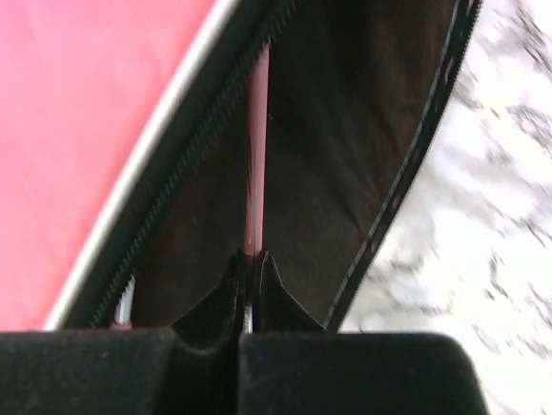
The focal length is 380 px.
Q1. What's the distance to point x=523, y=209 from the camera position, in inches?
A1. 8.2 in

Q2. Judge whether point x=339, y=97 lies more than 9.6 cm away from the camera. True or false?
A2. True

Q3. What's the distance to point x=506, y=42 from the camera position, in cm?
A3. 18.4 cm

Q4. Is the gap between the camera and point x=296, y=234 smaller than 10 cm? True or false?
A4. False

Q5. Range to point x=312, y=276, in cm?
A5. 25.1 cm

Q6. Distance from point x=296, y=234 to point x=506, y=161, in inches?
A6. 4.9 in

